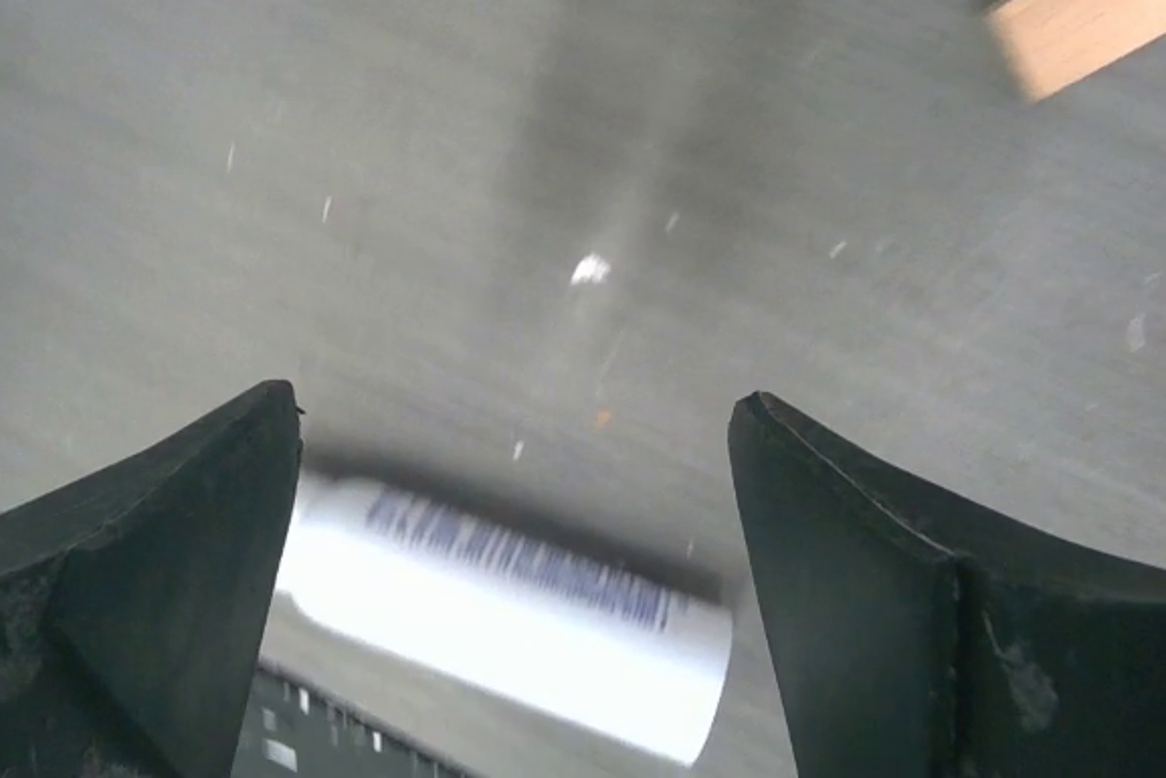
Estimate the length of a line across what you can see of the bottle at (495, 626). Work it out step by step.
Physical size ≈ 4.5 cm
Endpoints: (473, 686), (529, 539)
Size in pixels = sqrt((529 - 473)^2 + (686 - 539)^2) = 157 px
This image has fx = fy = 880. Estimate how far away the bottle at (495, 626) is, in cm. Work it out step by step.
Depth = focal length * physical size / size in pixels = 880 * 4.5 / 157 = 25.2 cm
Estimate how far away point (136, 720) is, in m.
0.088
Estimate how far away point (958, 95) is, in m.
0.218
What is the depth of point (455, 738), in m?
0.312
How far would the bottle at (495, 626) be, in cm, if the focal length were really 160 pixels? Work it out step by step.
Depth = focal length * physical size / size in pixels = 160 * 4.5 / 157 = 4.6 cm
